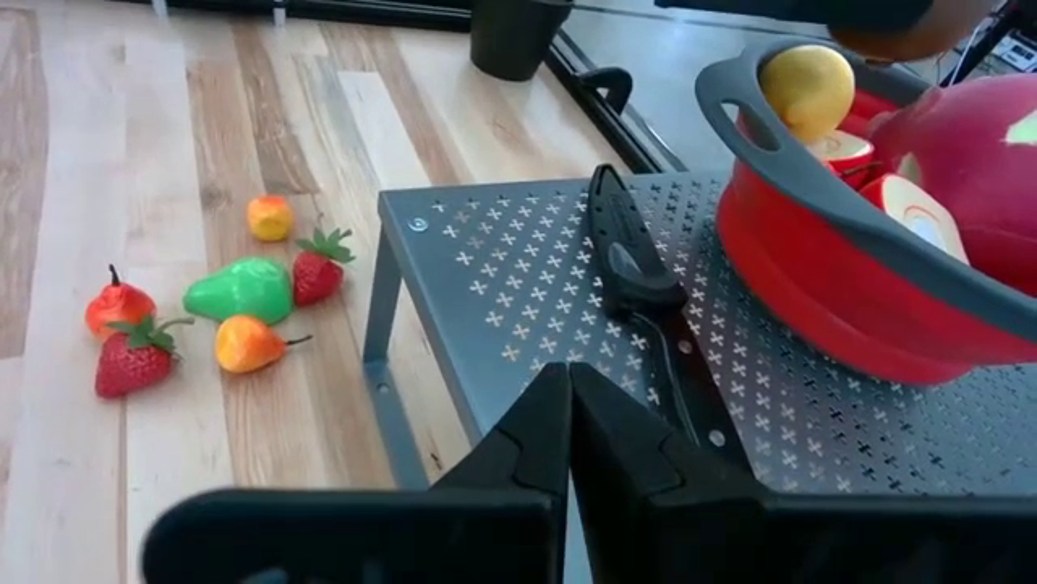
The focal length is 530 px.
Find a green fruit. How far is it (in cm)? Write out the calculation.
Pixel: (247, 289)
Edge pixels: (187, 291), (290, 291)
Size in pixels = 290 - 187 = 103 px
True size ≈ 5.9 cm
Depth = focal length * true size / size in pixels = 530 * 5.9 / 103 = 30.4 cm
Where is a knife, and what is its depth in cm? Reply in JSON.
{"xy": [642, 291], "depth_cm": 21.2}
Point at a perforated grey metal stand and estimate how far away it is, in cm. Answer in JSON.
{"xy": [848, 432], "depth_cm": 20.7}
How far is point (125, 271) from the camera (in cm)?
32.2
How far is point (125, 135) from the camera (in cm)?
39.4
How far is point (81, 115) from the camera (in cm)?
39.5
